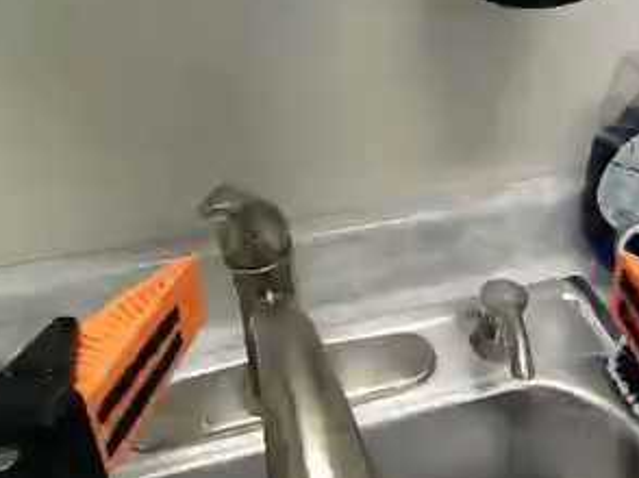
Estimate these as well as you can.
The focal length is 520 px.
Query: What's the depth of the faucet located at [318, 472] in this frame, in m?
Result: 0.223
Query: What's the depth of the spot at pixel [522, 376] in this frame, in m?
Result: 0.388
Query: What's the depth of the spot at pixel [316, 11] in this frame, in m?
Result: 0.374
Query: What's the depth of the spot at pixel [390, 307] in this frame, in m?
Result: 0.534
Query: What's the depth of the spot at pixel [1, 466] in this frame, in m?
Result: 0.121
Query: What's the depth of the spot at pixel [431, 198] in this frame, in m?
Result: 0.504
